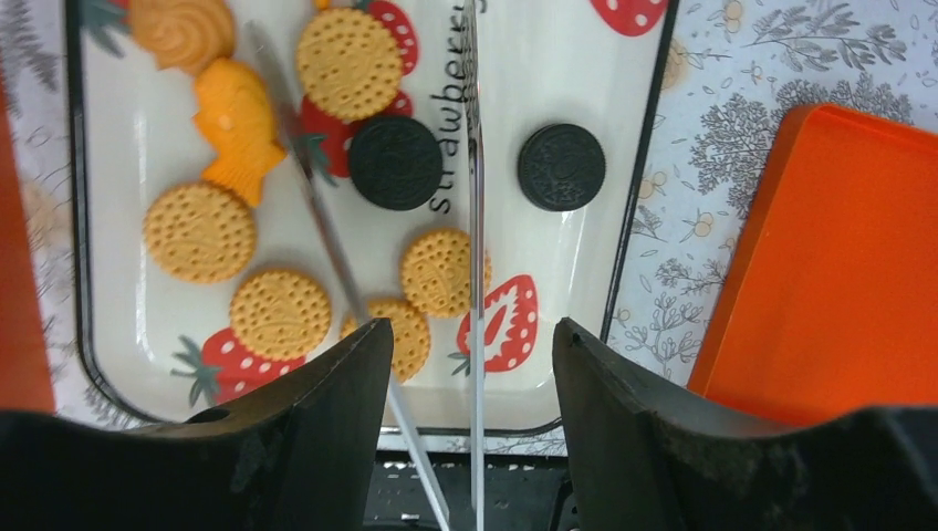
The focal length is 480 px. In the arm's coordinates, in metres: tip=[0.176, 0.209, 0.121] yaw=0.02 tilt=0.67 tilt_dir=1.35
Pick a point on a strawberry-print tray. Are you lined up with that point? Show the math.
Strawberry-print tray: pixel (567, 52)
Going straight down, the gripper lands at: (437, 262)
Offset right in the image ≈ 0.071 m
Offset up in the image ≈ 0.106 m
Image right, in the arm's axes = (cos(yaw), sin(yaw)) = (cos(0.02), sin(0.02)) = (1.000, 0.020)
Image up, in the arm's axes = (-sin(yaw), cos(yaw)) = (-0.020, 1.000)
Move = offset right × image right + offset up × image up = 0.071 × (1.000, 0.020) + 0.106 × (-0.020, 1.000) = (0.069, 0.107) m
New position = tip + move = (0.176, 0.209) + (0.069, 0.107) = (0.245, 0.316) m
Length of the move = √(0.069² + 0.107²) = 0.127 m
Lined up (within 0.02 m)? 0.127 ≥ 0.02, so no
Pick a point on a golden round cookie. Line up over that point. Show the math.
Golden round cookie: pixel (350, 65)
Going straight down, the gripper lands at: (437, 262)
Offset right in the image ≈ -0.037 m
Offset up in the image ≈ 0.096 m
Image right, in the arm's axes = (cos(yaw), sin(yaw)) = (cos(0.02), sin(0.02)) = (1.000, 0.020)
Image up, in the arm's axes = (-sin(yaw), cos(yaw)) = (-0.020, 1.000)
Move = offset right × image right + offset up × image up = -0.037 × (1.000, 0.020) + 0.096 × (-0.020, 1.000) = (-0.039, 0.095) m
New position = tip + move = (0.176, 0.209) + (-0.039, 0.095) = (0.137, 0.304) m
Length of the move = √((-0.039)² + 0.095²) = 0.103 m
Lined up already (within 0.02 m)? 0.103 ≥ 0.02, so no
